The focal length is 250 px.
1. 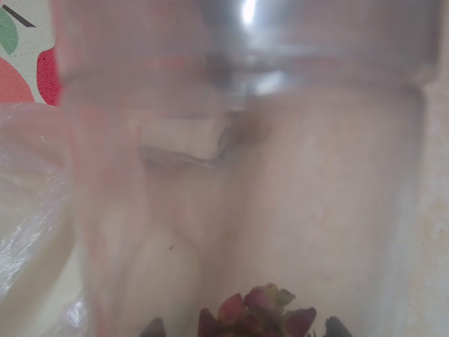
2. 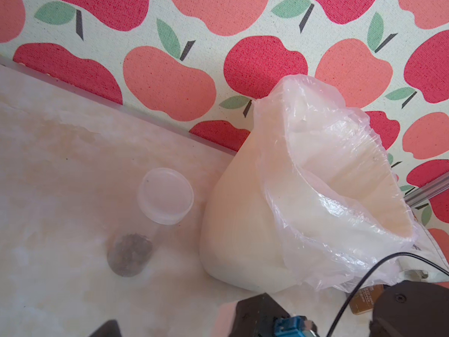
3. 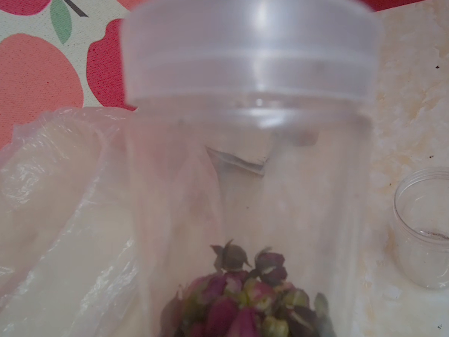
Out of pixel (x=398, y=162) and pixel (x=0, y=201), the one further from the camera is pixel (x=398, y=162).
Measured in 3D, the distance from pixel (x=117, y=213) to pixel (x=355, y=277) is 27.1 cm.
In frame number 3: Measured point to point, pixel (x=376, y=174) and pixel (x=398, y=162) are 3.2 cm apart.
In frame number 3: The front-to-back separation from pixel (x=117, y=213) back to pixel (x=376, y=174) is 17.4 cm.
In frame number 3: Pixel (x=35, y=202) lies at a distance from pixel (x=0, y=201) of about 2.9 cm.
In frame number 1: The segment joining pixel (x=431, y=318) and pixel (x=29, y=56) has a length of 69.5 cm.
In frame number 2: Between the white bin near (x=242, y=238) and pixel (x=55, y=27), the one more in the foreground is the white bin near (x=242, y=238).
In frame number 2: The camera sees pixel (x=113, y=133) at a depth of 49.4 cm.
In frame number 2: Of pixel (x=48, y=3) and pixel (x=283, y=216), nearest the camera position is pixel (x=283, y=216).
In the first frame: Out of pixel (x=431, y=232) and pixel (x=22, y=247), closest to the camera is pixel (x=22, y=247).
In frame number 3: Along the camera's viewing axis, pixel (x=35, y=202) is 29.5 cm out.
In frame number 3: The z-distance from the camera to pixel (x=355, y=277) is 28.3 cm.
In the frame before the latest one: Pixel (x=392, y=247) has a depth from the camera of 25.5 cm.
